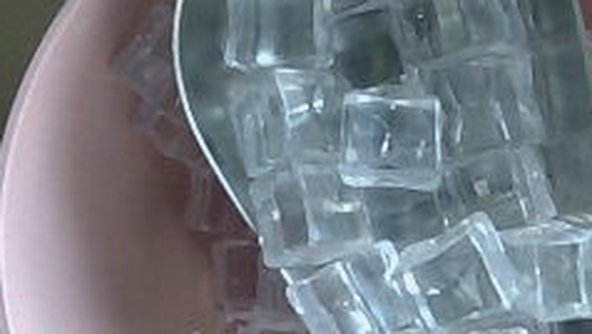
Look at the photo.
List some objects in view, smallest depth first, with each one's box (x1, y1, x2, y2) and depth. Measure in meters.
1. clear ice cube: [395, 212, 517, 332], 0.278 m
2. clear ice cube: [341, 85, 443, 189], 0.283 m
3. clear ice cube: [440, 145, 557, 229], 0.283 m
4. clear ice cube: [251, 162, 373, 267], 0.284 m

